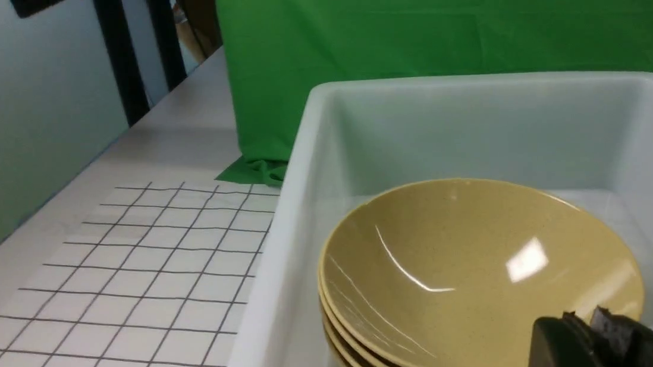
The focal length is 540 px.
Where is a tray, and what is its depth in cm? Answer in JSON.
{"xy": [601, 137], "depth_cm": 65.0}
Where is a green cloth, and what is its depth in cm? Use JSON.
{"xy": [302, 43], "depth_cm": 66.4}
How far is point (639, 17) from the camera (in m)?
0.618
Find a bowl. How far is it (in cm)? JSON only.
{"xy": [463, 256], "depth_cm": 47.4}
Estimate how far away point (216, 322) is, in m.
0.525
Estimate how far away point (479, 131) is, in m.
0.650
